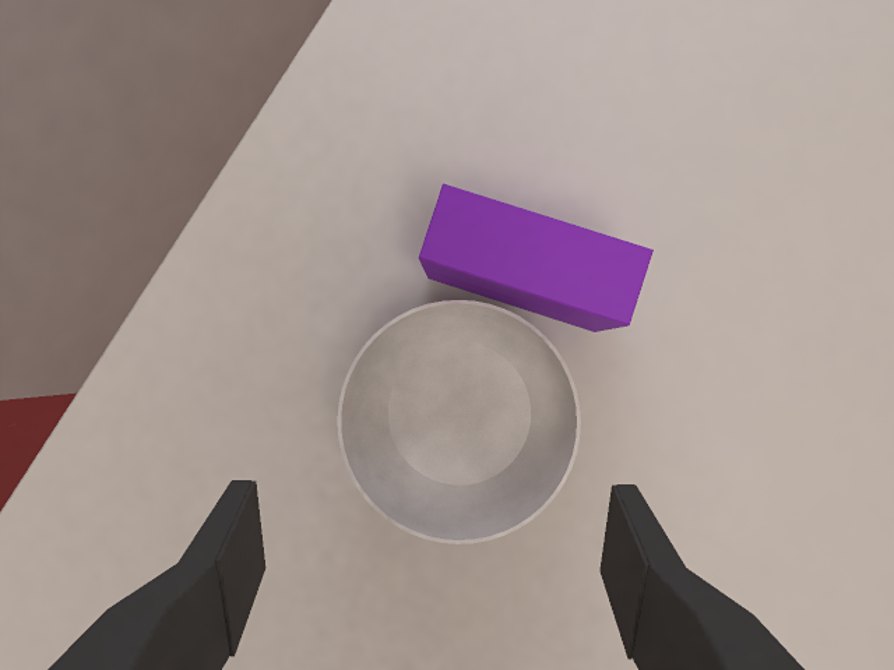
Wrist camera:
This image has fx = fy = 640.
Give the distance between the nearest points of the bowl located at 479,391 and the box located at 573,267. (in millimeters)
8 millimeters
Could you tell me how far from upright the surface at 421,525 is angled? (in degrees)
7 deg
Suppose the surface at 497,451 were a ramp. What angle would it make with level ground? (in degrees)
0 deg
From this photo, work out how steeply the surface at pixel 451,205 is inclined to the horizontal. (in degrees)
0 deg
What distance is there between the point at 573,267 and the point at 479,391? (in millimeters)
111 millimeters
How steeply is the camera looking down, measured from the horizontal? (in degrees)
87 deg
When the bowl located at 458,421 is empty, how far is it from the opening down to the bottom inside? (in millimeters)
47 millimeters
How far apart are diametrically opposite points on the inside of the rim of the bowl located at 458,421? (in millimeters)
125 millimeters
